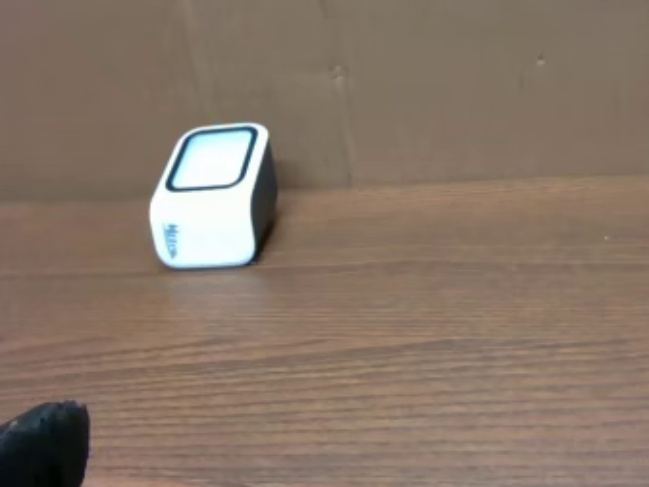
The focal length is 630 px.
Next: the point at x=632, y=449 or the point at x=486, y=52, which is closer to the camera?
Pretty sure it's the point at x=632, y=449.
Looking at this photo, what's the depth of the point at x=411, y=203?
Maybe 60.2 centimetres.
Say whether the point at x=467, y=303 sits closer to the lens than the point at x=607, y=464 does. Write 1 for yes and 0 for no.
0
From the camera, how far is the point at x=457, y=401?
Estimated at 35.9 centimetres.
